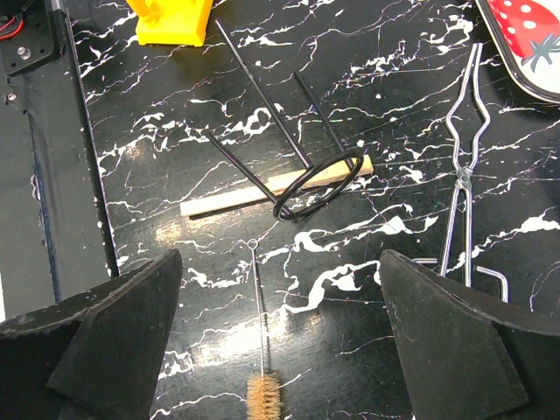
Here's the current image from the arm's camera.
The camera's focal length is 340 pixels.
The sideways correction needed to align the end effector with the slim wooden stick is 3.1 cm to the left.
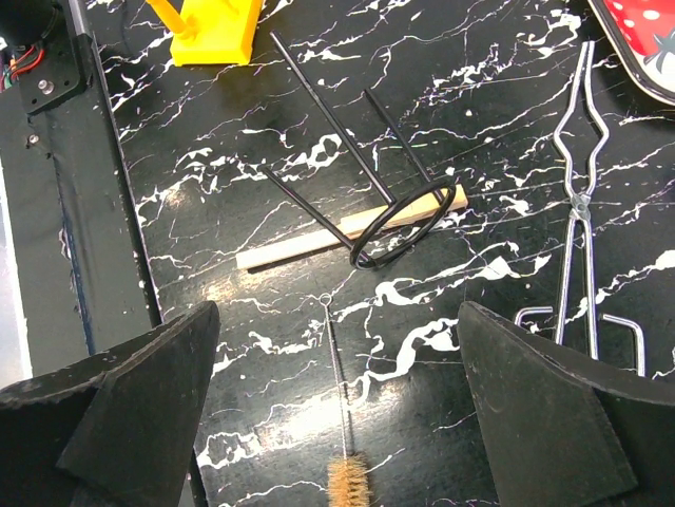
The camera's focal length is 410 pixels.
The sideways correction needed to align the end effector with the slim wooden stick is 3.9 cm to the left.
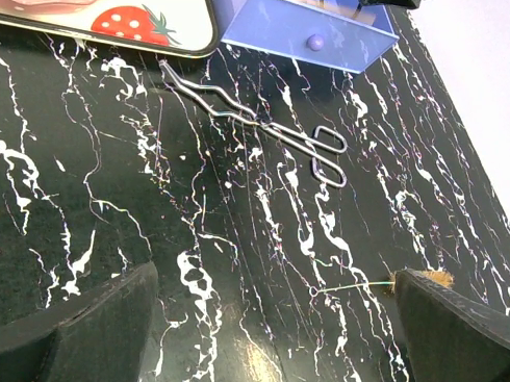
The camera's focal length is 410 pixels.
The sideways correction needed to align the end effector with the blue box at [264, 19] is 2.1 cm to the left.
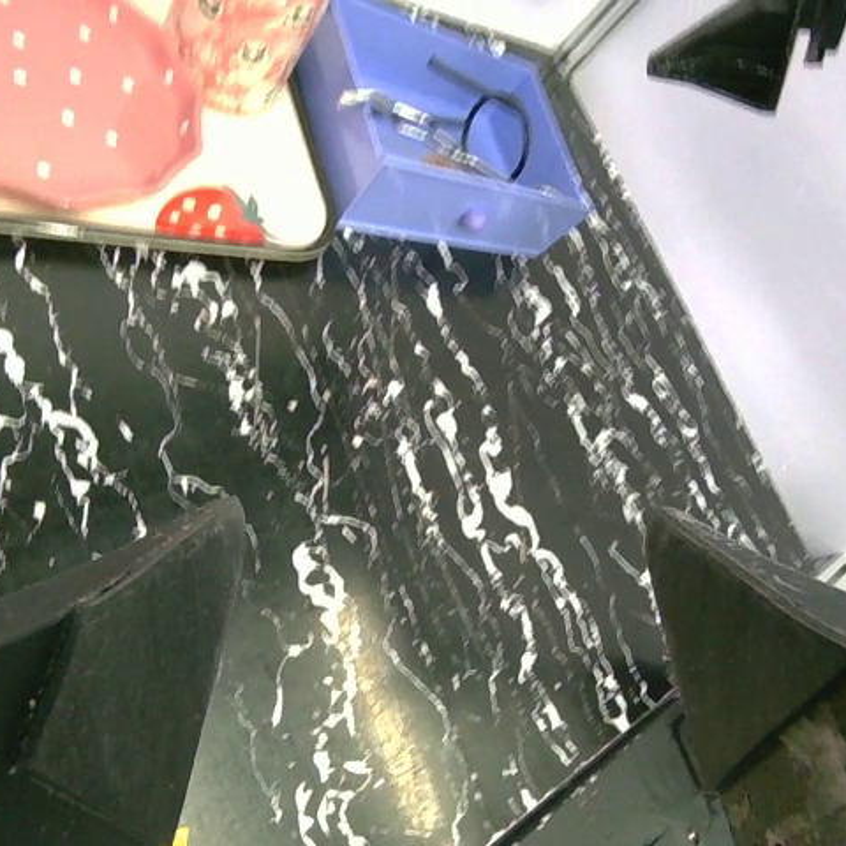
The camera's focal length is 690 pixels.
The sideways correction needed to align the end effector with the strawberry-print tray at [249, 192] is 14.5 cm to the left.
